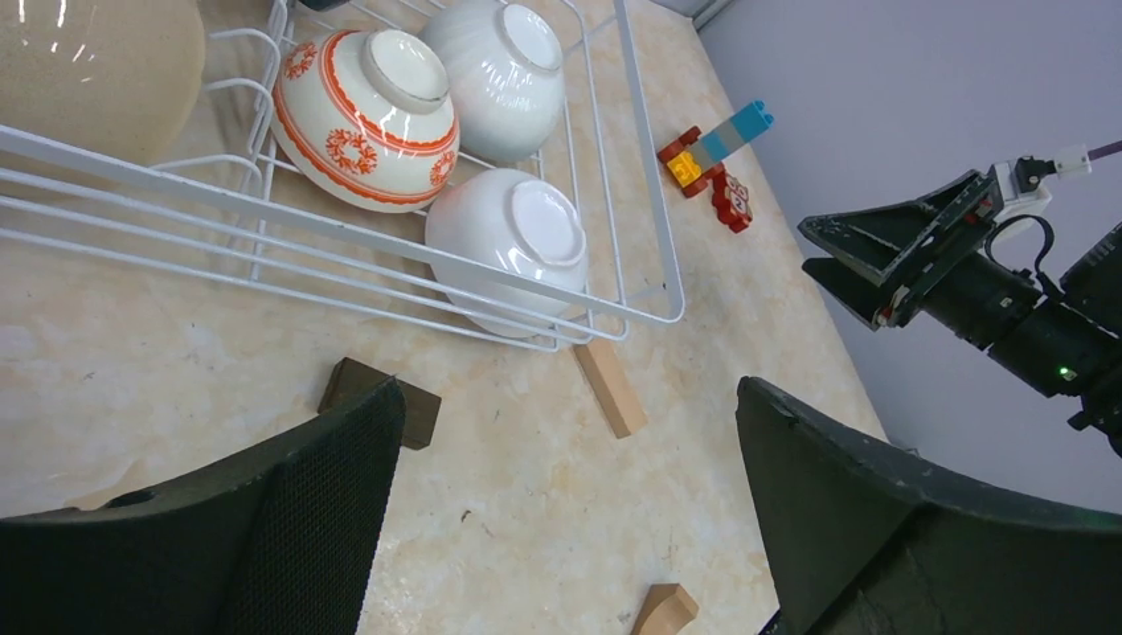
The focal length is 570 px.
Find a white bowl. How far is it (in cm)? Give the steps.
Position in the image: (364, 122)
Edge pixels: (273, 121), (457, 121)
Span in pixels = 457 - 273 = 184 px
Actual span ~ 9.7 cm
Depth = focal length * actual span / span in pixels = 570 * 9.7 / 184 = 30.0 cm
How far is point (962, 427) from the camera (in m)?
0.754
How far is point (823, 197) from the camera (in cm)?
82.8
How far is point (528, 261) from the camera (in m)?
0.328
